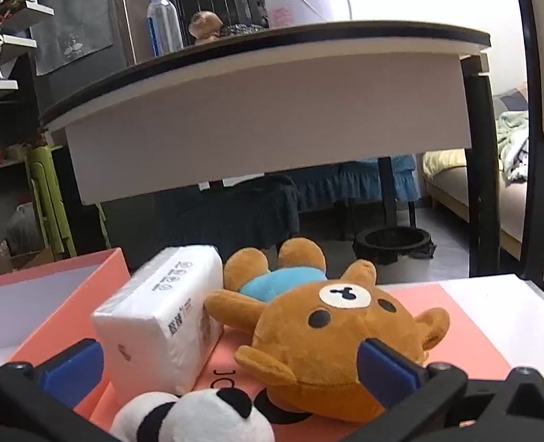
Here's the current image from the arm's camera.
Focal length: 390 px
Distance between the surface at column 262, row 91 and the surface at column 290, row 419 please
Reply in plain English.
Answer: Roughly 44.3 centimetres in a straight line.
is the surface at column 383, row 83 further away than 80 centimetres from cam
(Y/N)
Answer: N.
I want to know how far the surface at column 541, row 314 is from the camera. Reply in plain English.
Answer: It's 35.6 centimetres away.
